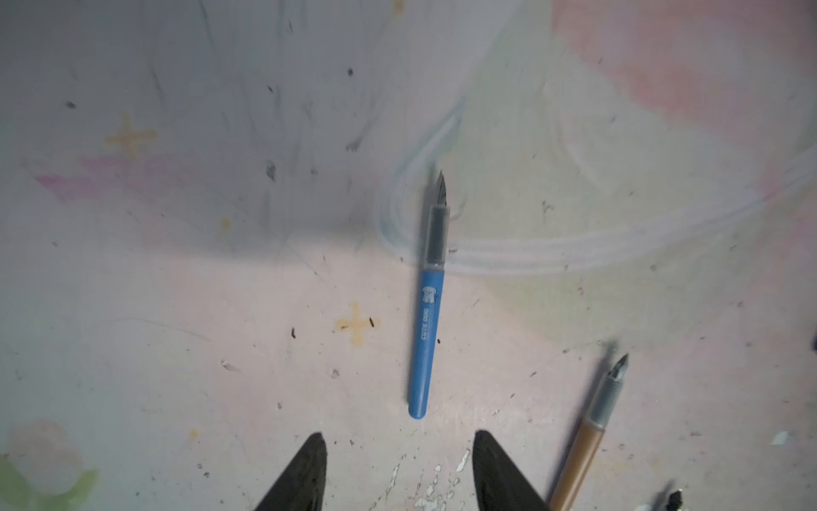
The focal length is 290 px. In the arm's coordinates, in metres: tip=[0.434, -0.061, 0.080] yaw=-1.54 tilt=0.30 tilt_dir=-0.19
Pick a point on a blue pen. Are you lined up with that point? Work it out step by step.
Blue pen: pixel (424, 336)
Spot straight below the gripper: (386, 353)
Offset right in the image ≈ 0.020 m
Offset up in the image ≈ 0.011 m
Image right, in the arm's axes = (cos(yaw), sin(yaw)) = (cos(-1.54), sin(-1.54)) = (0.031, -1.000)
Image up, in the arm's axes = (-sin(yaw), cos(yaw)) = (1.000, 0.031)
Move = offset right × image right + offset up × image up = 0.020 × (0.031, -1.000) + 0.011 × (1.000, 0.031) = (0.012, -0.020) m
Goal = tip + move = (0.434, -0.061) + (0.012, -0.020) = (0.446, -0.081) m
Length of the move = √(0.012² + (-0.020)²) = 0.023 m
Lined up (within 0.02 m)? 0.023 ≥ 0.02, so no
